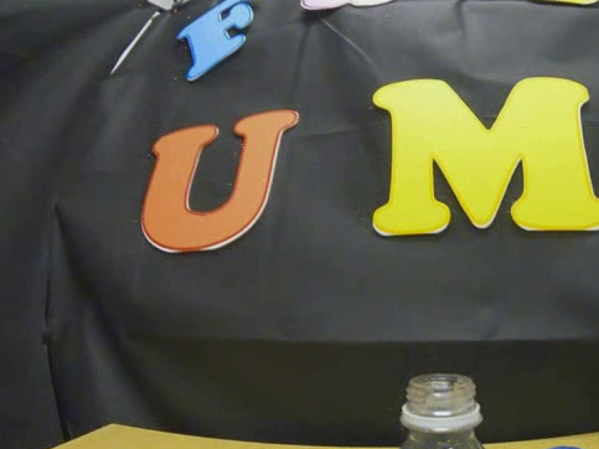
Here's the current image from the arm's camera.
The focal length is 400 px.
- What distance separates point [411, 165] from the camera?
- Close to 52.3 centimeters.
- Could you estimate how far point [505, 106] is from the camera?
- Roughly 50.5 centimeters.
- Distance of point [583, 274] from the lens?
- Somewhere near 40.4 centimeters.
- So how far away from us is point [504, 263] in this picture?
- Somewhere near 44.3 centimeters.
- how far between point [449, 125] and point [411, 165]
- 9.1 centimeters
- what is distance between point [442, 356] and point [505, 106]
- Roughly 42.1 centimeters.
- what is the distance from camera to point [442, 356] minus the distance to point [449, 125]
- Roughly -8.7 centimeters.
